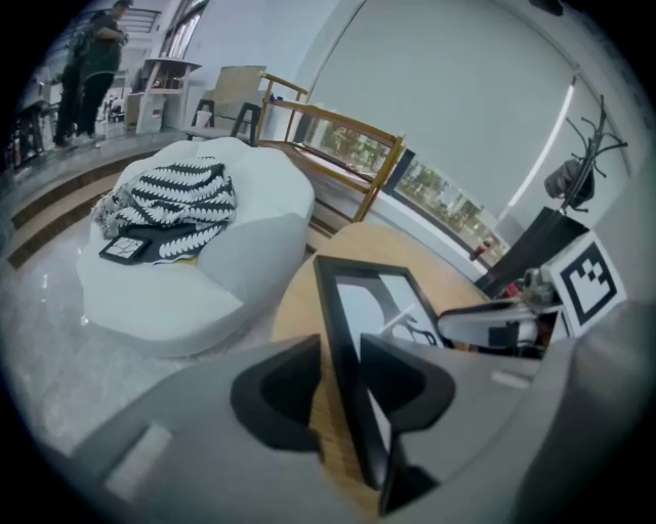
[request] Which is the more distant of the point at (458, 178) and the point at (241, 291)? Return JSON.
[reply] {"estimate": "point at (458, 178)"}
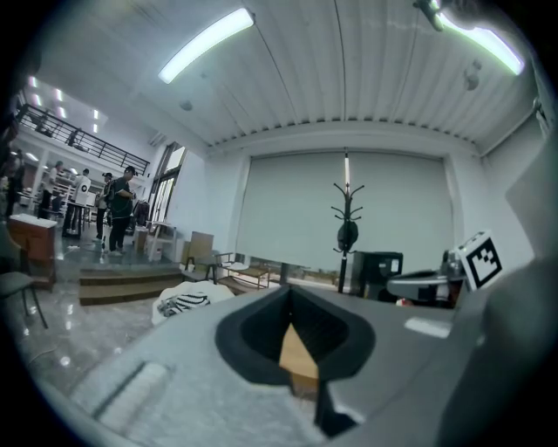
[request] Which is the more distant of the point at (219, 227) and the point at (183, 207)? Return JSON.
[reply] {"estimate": "point at (183, 207)"}
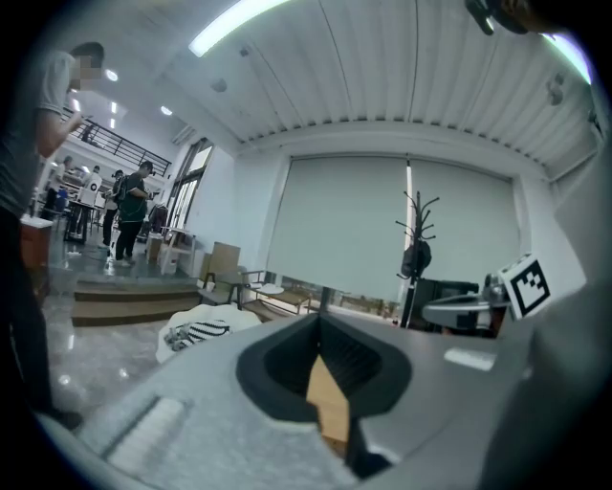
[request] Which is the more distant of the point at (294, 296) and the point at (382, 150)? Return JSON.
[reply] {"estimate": "point at (382, 150)"}
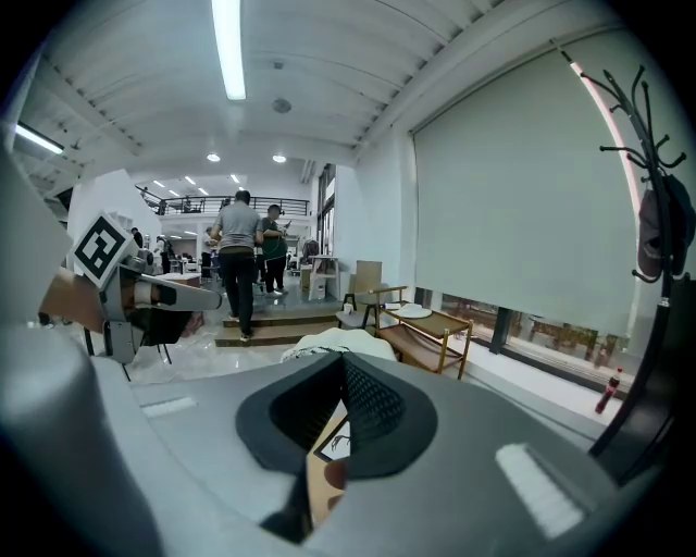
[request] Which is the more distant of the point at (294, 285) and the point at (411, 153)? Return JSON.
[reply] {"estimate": "point at (294, 285)"}
